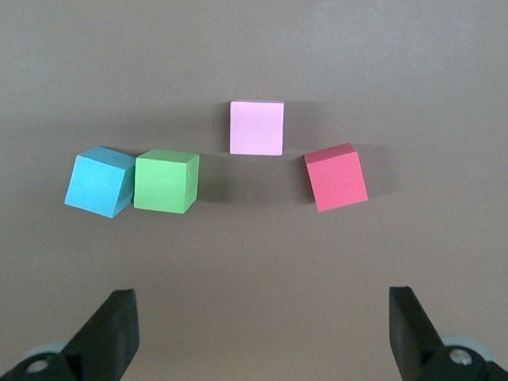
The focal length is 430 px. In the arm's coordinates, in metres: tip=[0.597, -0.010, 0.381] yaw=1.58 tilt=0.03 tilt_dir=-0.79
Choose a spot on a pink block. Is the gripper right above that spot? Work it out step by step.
Pink block: at (335, 172)
Going straight down, the gripper lands at: (287, 143)
Gap right in the picture ≈ 0.057 m
Gap up in the picture ≈ -0.025 m
Picture right, in the arm's axes = (cos(yaw), sin(yaw)) = (cos(1.58), sin(1.58)) = (-0.009, 1.000)
Picture up, in the arm's axes = (-sin(yaw), cos(yaw)) = (-1.000, -0.009)
Move = gap right × picture right + gap up × picture up = 0.057 × (-0.009, 1.000) + (-0.025) × (-1.000, -0.009) = (0.024, 0.057) m
New position = tip + move = (0.597, -0.010) + (0.024, 0.057) = (0.621, 0.047) m
Length of the move = √(0.024² + 0.057²) = 0.062 m
Lined up (within 0.02 m)? 0.062 ≥ 0.02, so no
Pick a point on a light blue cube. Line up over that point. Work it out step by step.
Light blue cube: at (102, 185)
Going straight down, the gripper lands at: (287, 143)
Gap right in the picture ≈ -0.212 m
Gap up in the picture ≈ -0.038 m
Picture right, in the arm's axes = (cos(yaw), sin(yaw)) = (cos(1.58), sin(1.58)) = (-0.009, 1.000)
Picture up, in the arm's axes = (-sin(yaw), cos(yaw)) = (-1.000, -0.009)
Move = gap right × picture right + gap up × picture up = -0.212 × (-0.009, 1.000) + (-0.038) × (-1.000, -0.009) = (0.040, -0.212) m
New position = tip + move = (0.597, -0.010) + (0.040, -0.212) = (0.637, -0.222) m
Length of the move = √(0.040² + (-0.212)²) = 0.216 m
Lined up to begin with (within 0.02 m)? 0.216 ≥ 0.02, so no
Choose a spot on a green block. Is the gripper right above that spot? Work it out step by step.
Green block: at (165, 174)
Going straight down, the gripper lands at: (287, 143)
Gap right in the picture ≈ -0.137 m
Gap up in the picture ≈ -0.025 m
Picture right, in the arm's axes = (cos(yaw), sin(yaw)) = (cos(1.58), sin(1.58)) = (-0.009, 1.000)
Picture up, in the arm's axes = (-sin(yaw), cos(yaw)) = (-1.000, -0.009)
Move = gap right × picture right + gap up × picture up = -0.137 × (-0.009, 1.000) + (-0.025) × (-1.000, -0.009) = (0.026, -0.137) m
New position = tip + move = (0.597, -0.010) + (0.026, -0.137) = (0.623, -0.147) m
Length of the move = √(0.026² + (-0.137)²) = 0.139 m
Lined up (within 0.02 m)? 0.139 ≥ 0.02, so no
